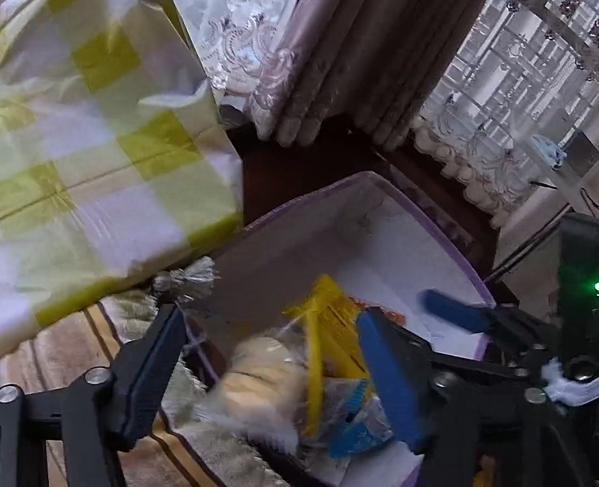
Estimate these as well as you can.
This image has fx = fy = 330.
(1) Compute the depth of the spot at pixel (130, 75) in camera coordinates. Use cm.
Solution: 24.0 centimeters
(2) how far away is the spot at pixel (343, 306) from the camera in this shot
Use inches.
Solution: 12.7 inches
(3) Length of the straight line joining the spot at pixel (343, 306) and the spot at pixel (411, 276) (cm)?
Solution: 17.2 centimeters
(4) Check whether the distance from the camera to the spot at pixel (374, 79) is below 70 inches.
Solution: yes
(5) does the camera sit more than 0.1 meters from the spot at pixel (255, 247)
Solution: yes
